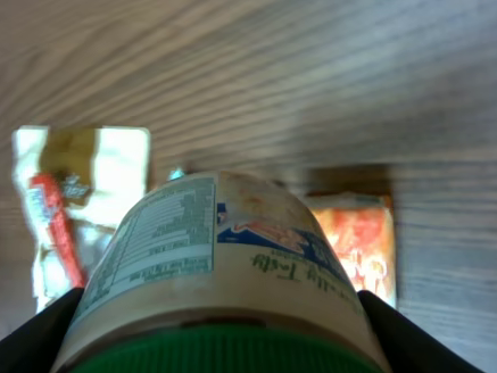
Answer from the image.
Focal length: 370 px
- the snack bag at x=79, y=171 offset left or right: 119 mm left
